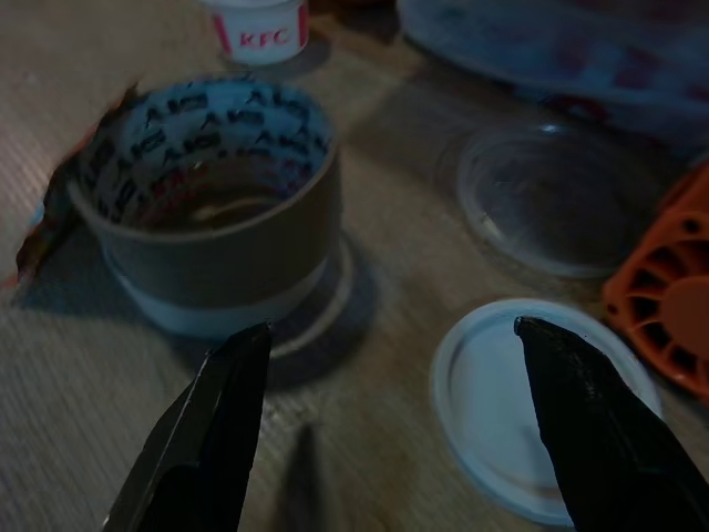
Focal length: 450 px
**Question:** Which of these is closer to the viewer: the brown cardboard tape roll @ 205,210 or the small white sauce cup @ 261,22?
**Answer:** The brown cardboard tape roll.

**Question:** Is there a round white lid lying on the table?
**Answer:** Yes, a round white lid is lying flat on the table.

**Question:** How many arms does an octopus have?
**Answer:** Eight arms

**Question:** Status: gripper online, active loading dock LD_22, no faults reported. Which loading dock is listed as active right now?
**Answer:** The active loading dock is LD_22.

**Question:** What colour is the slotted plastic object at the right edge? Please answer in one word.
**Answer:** Orange

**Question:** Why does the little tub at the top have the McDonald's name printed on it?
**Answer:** The little tub actually says KFC, not McDonald's.

